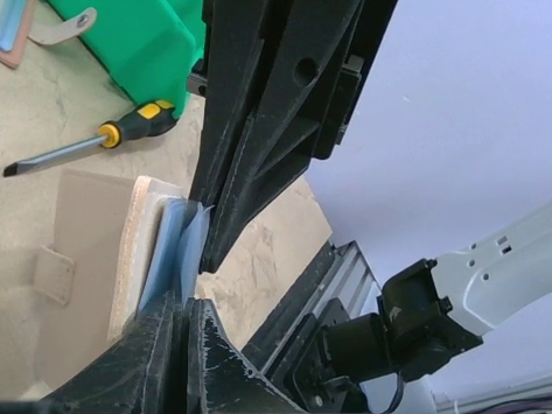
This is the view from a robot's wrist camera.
* **the surface at (222,81) camera depth:** 18.4 cm
* **farther object (the surface at (198,352) | the surface at (418,173)):** the surface at (418,173)
* **the surface at (207,379) ↔ the surface at (246,162) distance:** 11.4 cm
* **farther item, the surface at (447,325) vs the surface at (207,379):** the surface at (447,325)
* **measured depth of the surface at (437,193):** 75.8 cm
* **estimated 3D distance, the surface at (437,193) to the surface at (198,352):** 70.8 cm
* **the surface at (246,162) z-depth:** 18.7 cm
